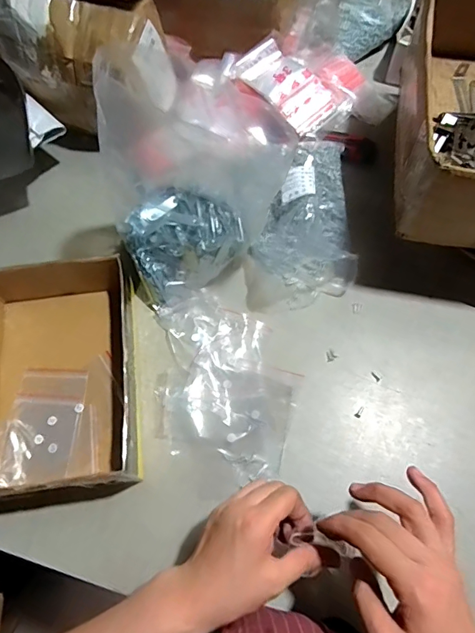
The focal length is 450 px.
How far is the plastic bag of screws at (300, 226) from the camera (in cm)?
57.6
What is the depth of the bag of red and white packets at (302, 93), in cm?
67.3
